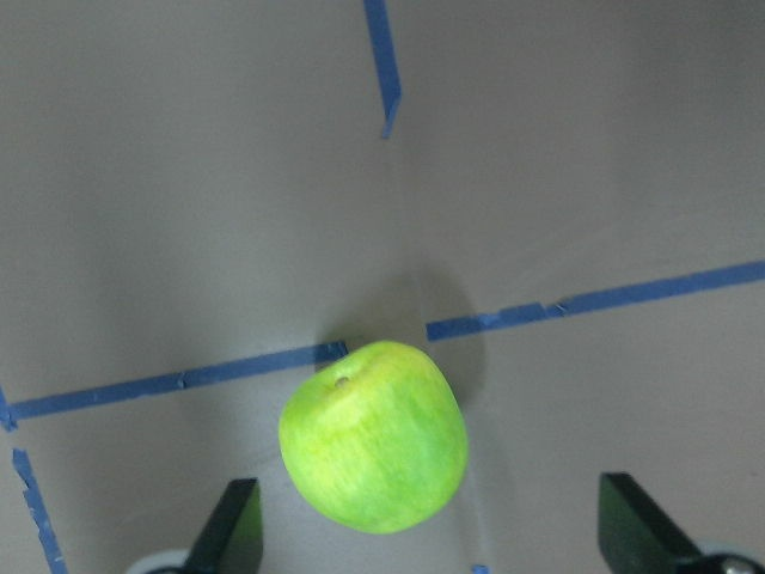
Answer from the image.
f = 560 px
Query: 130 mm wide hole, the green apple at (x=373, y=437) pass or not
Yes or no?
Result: yes
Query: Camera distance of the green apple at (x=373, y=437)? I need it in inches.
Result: Its depth is about 9.2 in.
